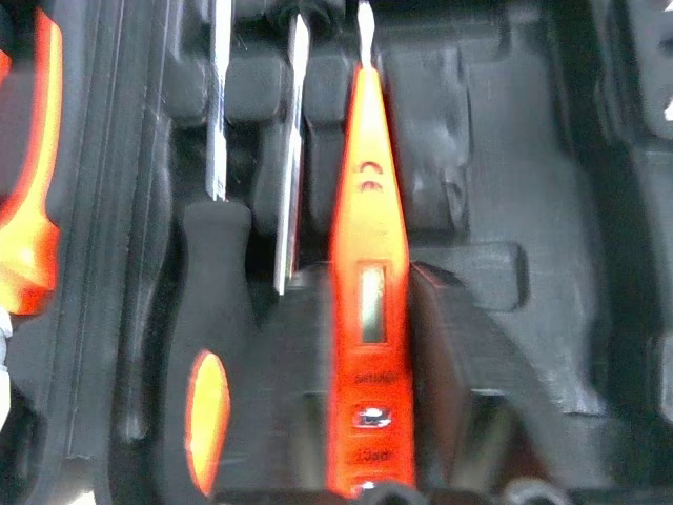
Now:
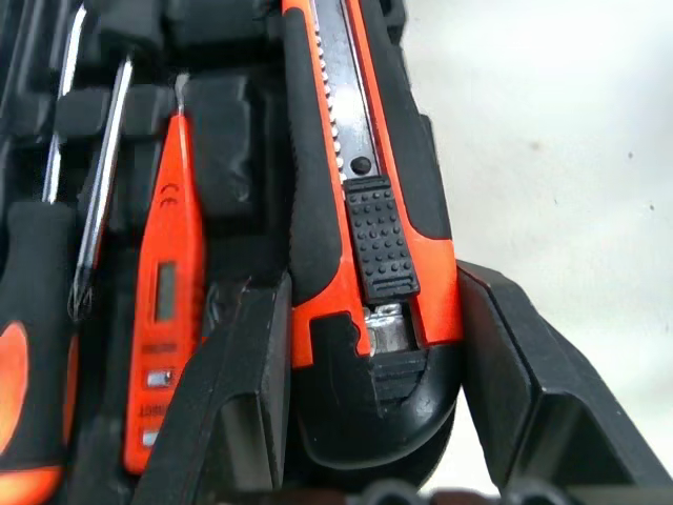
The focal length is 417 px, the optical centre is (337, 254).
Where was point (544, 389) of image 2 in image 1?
on the gripper
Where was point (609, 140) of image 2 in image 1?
out of view
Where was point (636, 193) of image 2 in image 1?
out of view
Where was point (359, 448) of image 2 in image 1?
out of view
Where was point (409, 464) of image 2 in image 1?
out of view
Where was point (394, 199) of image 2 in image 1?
out of view
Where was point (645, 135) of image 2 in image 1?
out of view
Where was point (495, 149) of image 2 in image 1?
out of view
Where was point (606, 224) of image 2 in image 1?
out of view
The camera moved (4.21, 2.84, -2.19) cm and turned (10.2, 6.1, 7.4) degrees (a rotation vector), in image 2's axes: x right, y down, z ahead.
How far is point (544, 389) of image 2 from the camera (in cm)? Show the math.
Match in image 1: it moves with the camera, so can't triangulate
Depth ≈ 6.0 cm
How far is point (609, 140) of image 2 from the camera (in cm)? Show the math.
Match in image 1: out of view, so can't triangulate
Depth ≈ 13.3 cm
